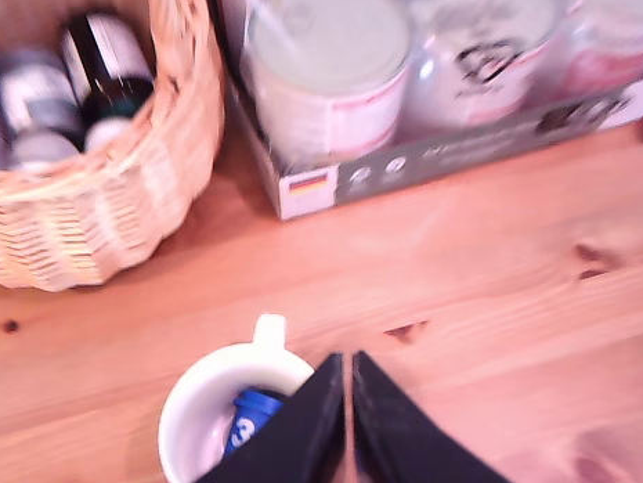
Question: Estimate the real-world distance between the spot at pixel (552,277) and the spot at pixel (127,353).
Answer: Best guess: 28.4 cm.

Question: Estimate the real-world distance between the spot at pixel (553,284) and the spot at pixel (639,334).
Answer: Best guess: 6.0 cm.

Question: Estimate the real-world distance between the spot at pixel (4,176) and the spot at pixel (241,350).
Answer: Best guess: 14.4 cm.

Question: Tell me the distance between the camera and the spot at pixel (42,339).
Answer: 39.6 cm.

